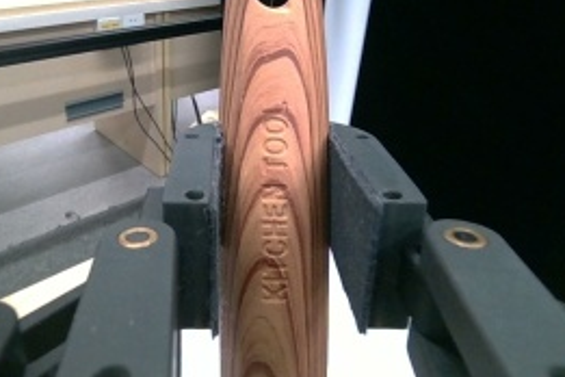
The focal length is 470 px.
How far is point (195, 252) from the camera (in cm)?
7.7
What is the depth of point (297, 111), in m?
0.10
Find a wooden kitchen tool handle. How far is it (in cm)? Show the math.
Pixel: (271, 79)
Opposite edges: (226, 140), (325, 140)
Apparent span = 325 - 226 = 99 px
Actual span: about 2.1 cm
Distance from the camera = focal length * actual span / apparent span = 470 * 2.1 / 99 = 10.0 cm
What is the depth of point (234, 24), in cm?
10.1
